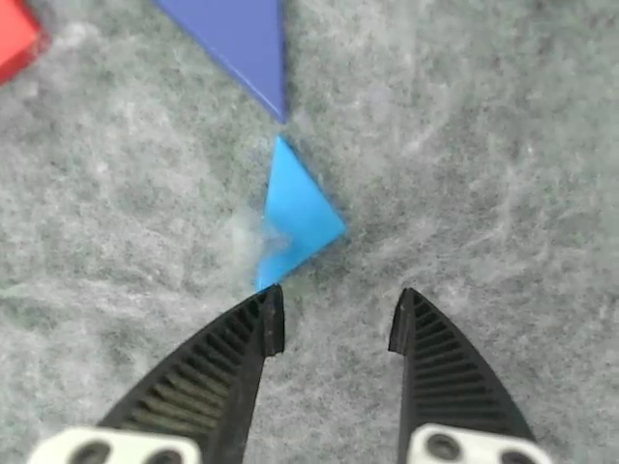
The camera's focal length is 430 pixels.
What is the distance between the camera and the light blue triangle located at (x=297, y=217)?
129 mm.
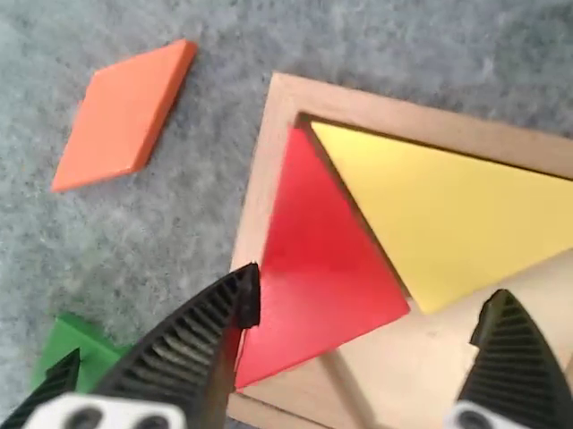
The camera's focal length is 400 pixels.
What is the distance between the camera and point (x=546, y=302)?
128 mm.
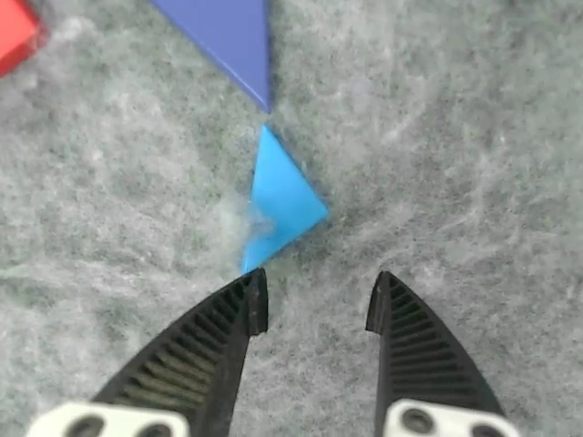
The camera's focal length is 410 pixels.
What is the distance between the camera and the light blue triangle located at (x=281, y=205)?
129 mm.
